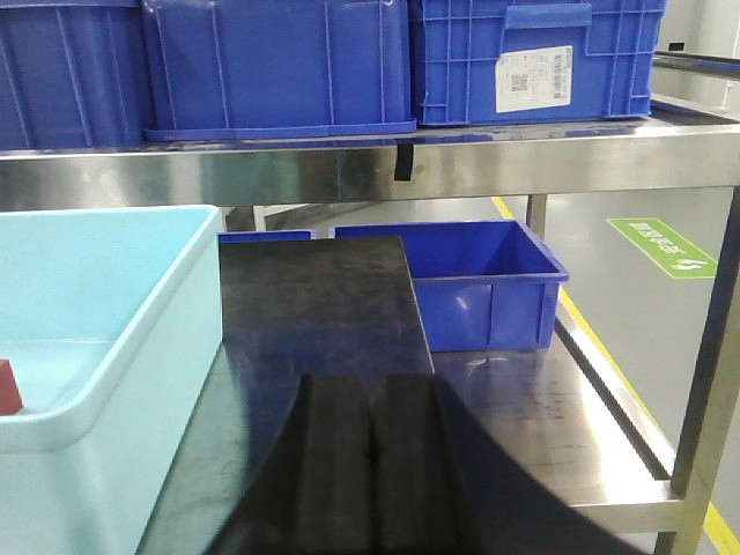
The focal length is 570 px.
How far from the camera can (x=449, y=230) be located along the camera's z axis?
4.613 ft

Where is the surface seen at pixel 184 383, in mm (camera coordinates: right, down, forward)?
(-107, 73, 332)

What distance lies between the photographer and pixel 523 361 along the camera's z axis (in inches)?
46.18

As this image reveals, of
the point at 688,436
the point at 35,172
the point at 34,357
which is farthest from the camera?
the point at 688,436

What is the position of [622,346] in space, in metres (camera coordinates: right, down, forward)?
(0.828, 0.290, 1.886)

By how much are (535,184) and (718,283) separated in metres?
0.302

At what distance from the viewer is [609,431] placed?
0.960 metres

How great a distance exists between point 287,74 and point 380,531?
0.716 meters

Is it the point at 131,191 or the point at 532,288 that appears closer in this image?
the point at 131,191

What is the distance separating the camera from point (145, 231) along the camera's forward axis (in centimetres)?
40.8

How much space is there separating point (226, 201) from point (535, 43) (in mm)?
451

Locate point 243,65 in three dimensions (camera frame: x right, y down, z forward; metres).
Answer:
(-0.158, -0.243, 0.722)

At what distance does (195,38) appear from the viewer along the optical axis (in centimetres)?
70.9

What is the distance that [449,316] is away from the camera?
1.168 metres

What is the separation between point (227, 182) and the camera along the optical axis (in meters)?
0.591

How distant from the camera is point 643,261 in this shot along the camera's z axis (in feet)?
8.322

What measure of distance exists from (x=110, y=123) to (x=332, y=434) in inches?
25.26

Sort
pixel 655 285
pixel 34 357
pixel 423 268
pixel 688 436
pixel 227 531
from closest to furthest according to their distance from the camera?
pixel 227 531, pixel 34 357, pixel 688 436, pixel 423 268, pixel 655 285

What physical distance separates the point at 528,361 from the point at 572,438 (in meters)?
0.239

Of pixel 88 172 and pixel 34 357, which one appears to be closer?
pixel 34 357

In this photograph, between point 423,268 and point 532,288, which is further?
point 423,268

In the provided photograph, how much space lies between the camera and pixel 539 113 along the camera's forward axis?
2.568 feet

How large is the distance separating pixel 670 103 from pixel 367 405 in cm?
87.1
